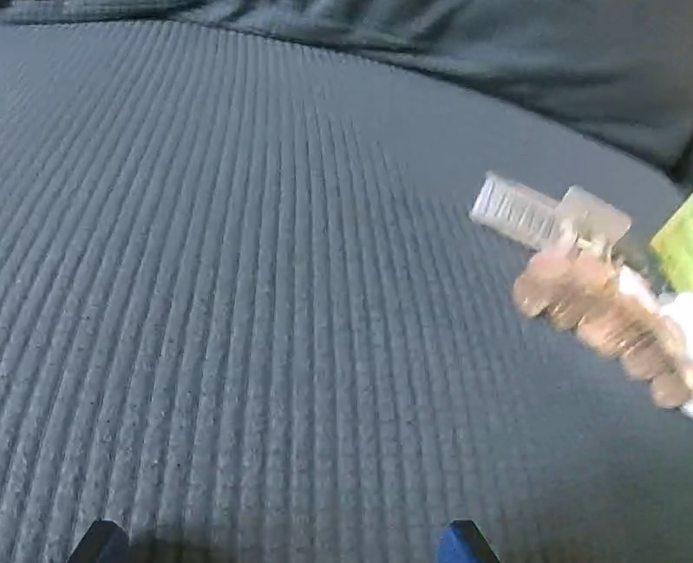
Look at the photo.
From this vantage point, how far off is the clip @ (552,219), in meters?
Its depth is about 0.228 m.
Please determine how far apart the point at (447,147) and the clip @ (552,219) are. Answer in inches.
Somewhere around 3.9 in.
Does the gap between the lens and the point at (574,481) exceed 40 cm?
no
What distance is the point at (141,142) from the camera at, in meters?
0.220 m.
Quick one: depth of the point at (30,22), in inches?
Depth: 11.7 in.
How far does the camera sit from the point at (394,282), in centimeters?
Approximately 20.3 cm.
